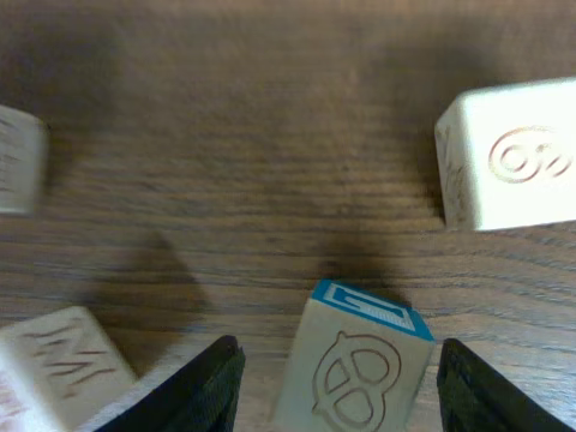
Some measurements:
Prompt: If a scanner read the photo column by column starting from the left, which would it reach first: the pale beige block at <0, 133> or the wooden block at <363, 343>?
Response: the pale beige block

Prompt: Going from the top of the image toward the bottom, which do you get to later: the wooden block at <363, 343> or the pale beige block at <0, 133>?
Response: the wooden block

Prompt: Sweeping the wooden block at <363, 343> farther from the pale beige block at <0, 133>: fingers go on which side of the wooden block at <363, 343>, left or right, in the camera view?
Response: left

